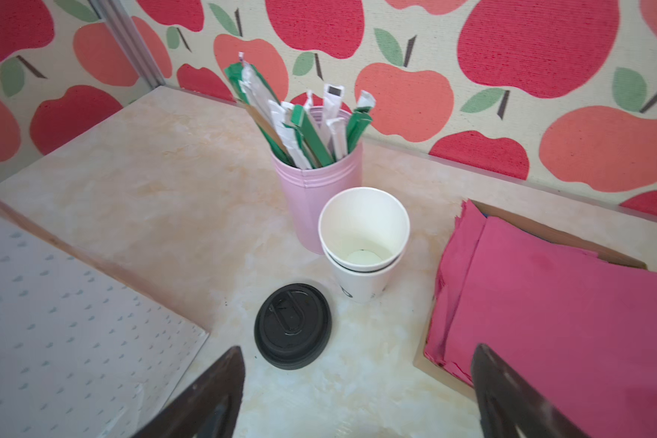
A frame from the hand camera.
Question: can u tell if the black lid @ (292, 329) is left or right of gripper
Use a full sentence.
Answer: With respect to the fingers, the black lid @ (292, 329) is located on the left.

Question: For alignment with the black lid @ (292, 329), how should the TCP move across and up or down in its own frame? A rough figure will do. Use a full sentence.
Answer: In the gripper's frame, pointing the fingers straight at the black lid @ (292, 329) calls for a shift of 7 centimeters to the left and 15 centimeters down.

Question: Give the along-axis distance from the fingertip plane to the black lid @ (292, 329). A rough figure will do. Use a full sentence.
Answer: Only counting the approach direction, the black lid @ (292, 329) is forward of the fingertip plane by 14 centimeters.

